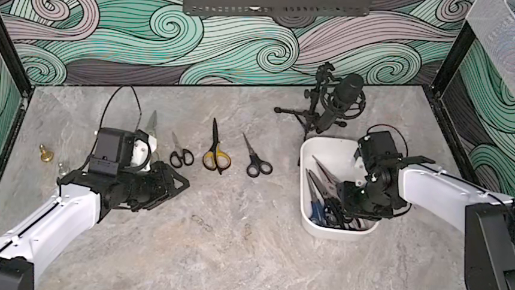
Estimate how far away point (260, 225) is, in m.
0.968
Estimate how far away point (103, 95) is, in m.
1.219
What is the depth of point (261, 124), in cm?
116.0
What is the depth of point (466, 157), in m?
1.143
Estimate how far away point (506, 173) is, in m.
1.003
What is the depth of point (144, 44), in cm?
118.0
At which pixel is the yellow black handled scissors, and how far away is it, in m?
(215, 157), 1.070 m
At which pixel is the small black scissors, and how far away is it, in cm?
(178, 156), 108.7 cm
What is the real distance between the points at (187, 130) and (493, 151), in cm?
74.9
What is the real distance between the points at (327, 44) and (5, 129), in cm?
90.5
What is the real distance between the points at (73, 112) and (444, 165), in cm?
96.5
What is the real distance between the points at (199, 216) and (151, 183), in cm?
23.2
